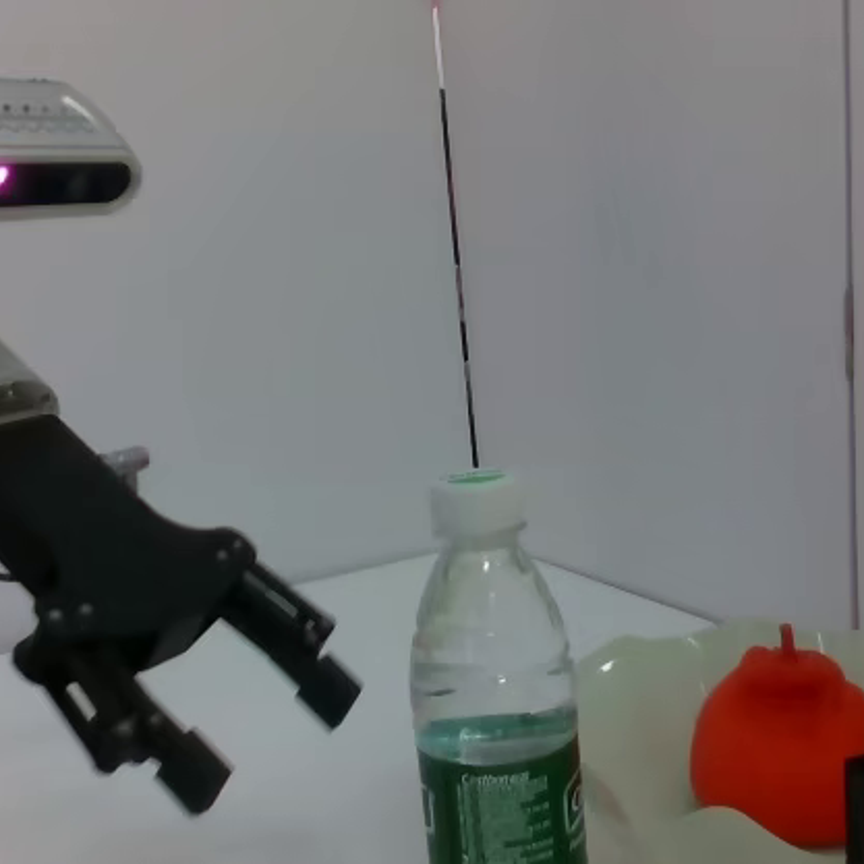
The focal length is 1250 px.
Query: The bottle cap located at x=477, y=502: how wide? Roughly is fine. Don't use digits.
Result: Three centimetres
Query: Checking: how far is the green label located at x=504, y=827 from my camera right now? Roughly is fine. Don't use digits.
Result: Forty-three centimetres
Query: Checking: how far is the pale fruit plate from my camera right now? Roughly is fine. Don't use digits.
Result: Forty-six centimetres
